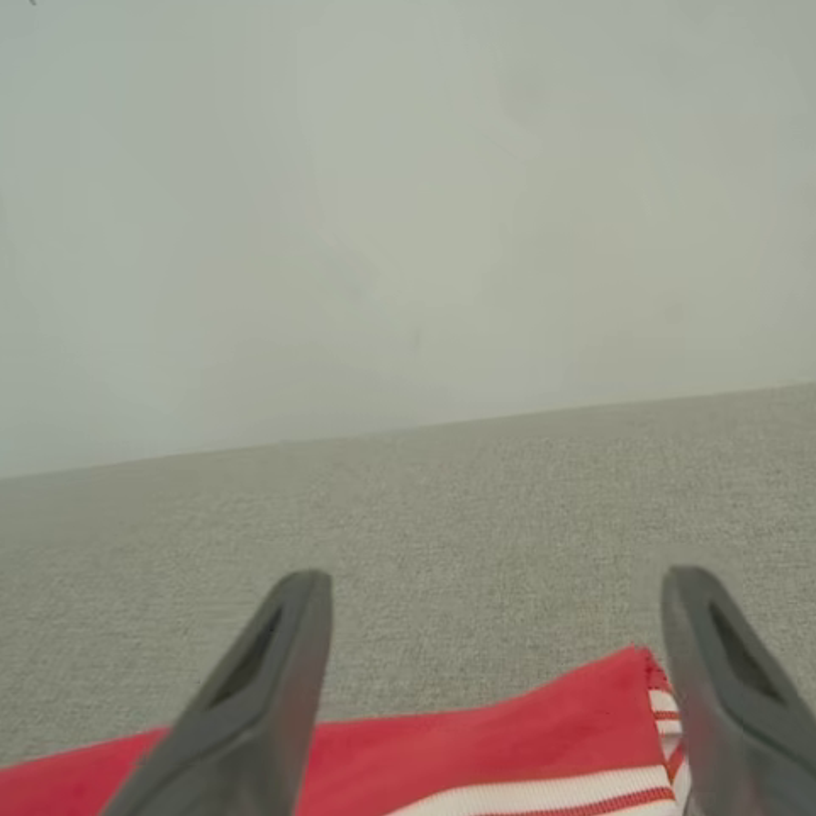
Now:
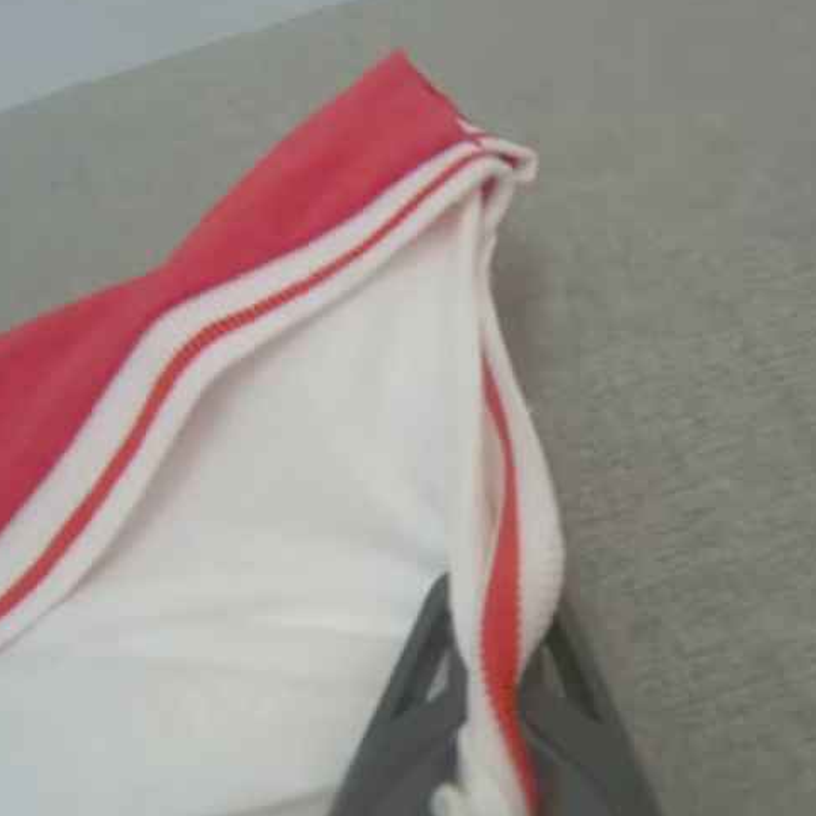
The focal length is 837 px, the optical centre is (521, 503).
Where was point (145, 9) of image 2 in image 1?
[633, 367]
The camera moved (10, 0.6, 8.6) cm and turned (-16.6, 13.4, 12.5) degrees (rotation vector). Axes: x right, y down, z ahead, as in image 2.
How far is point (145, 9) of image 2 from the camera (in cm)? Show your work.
Match in image 1: (633, 367)
Lens distortion: too large to triangulate
Estimated depth ≈ 40.9 cm
